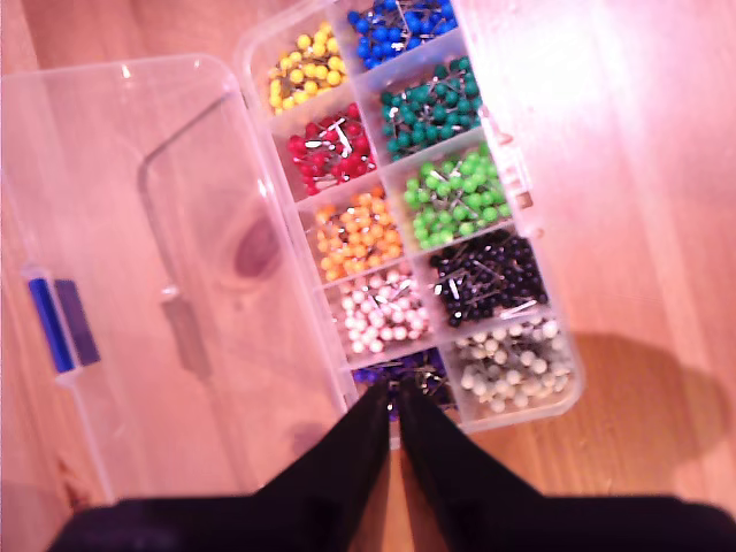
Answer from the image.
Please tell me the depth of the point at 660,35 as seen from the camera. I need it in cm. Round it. 13 cm
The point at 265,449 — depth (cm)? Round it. 18 cm
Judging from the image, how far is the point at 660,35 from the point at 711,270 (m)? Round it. 0.06 m
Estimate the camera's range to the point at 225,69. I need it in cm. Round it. 17 cm
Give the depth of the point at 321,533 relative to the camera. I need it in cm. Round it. 6 cm
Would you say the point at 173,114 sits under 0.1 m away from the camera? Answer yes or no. no
